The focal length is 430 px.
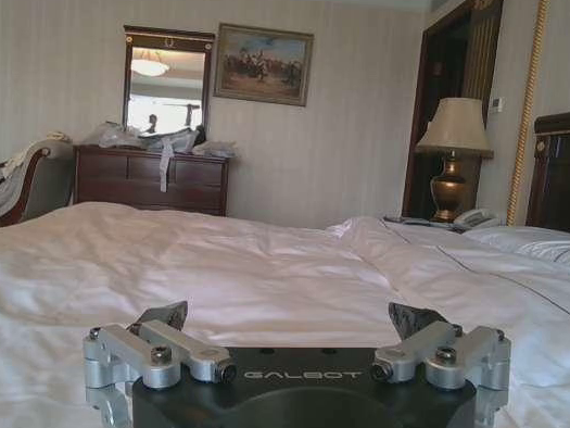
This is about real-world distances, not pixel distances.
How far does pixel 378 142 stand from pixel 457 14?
3.846 feet

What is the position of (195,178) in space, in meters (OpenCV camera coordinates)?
(-0.687, -0.272, 3.247)

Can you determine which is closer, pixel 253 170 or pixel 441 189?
pixel 441 189

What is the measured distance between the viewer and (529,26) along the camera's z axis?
7.614ft

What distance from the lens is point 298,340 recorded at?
0.611 metres

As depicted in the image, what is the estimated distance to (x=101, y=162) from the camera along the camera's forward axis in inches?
124.57

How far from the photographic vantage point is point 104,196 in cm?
320.0

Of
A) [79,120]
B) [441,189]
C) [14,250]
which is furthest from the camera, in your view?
[79,120]

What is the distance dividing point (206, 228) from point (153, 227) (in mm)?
195

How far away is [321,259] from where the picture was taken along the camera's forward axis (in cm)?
115.4

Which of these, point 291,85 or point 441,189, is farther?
point 291,85

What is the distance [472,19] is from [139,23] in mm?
2599

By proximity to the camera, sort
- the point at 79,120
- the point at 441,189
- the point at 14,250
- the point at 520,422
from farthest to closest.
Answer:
1. the point at 79,120
2. the point at 441,189
3. the point at 14,250
4. the point at 520,422

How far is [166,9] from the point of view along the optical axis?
3542 millimetres

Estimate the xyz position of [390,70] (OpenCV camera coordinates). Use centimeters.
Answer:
(92.9, -127.5, 378.3)

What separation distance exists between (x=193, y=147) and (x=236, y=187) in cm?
58.6

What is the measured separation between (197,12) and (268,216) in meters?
1.865

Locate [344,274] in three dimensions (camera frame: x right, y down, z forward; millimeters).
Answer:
(137, 140, 992)

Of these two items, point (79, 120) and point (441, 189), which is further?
point (79, 120)

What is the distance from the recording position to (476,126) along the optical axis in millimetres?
2438

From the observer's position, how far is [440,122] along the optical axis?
2511mm

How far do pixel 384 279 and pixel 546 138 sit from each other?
1500 millimetres

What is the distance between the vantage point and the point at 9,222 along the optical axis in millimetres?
2891
